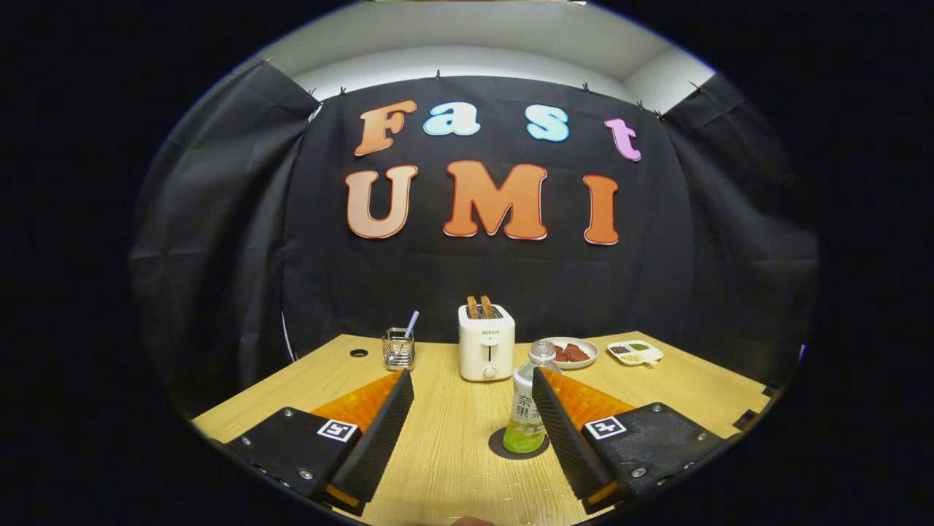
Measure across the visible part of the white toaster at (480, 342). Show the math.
Physical size ≈ 11.1 cm
Endpoints: (459, 342), (514, 342)
Size in pixels = 514 - 459 = 55 px
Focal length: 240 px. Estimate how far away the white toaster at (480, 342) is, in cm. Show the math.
Distance from the camera = focal length · physical size / size in pixels = 240 · 11.1 / 55 = 48.4 cm
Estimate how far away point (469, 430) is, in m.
0.275
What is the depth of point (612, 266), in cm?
77.0
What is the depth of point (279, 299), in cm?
66.6
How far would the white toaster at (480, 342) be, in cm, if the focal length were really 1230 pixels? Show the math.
Distance from the camera = focal length · physical size / size in pixels = 1230 · 11.1 / 55 = 248.2 cm
